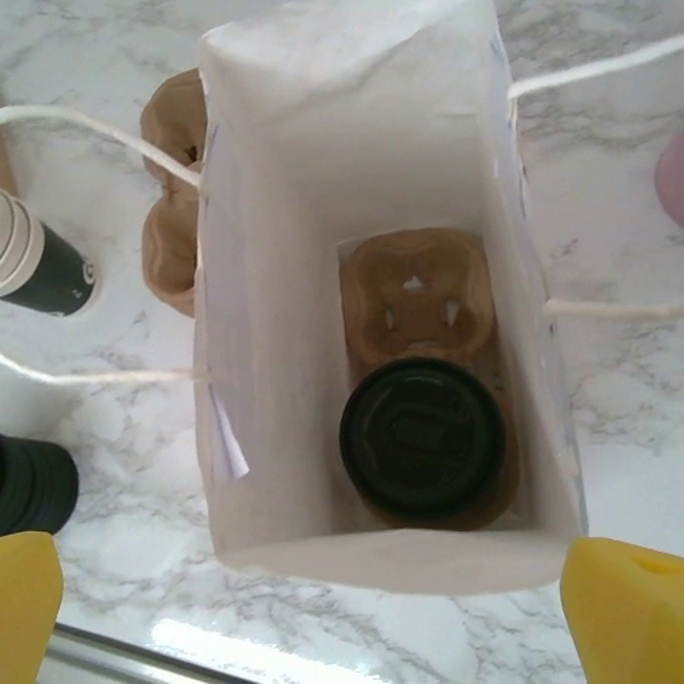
Query: Were both items moved onto the same ray from the camera without changing their distances, which would be the occluded one, the takeout coffee seen at column 423, row 438 or the cardboard carrier seen at column 421, row 294?
Result: the cardboard carrier
Query: If a depth map placed the takeout coffee seen at column 423, row 438 at the distance where the cardboard carrier seen at column 421, row 294 really is, would the mapped distance for the takeout coffee seen at column 423, row 438 be too high or too low?
Result: too high
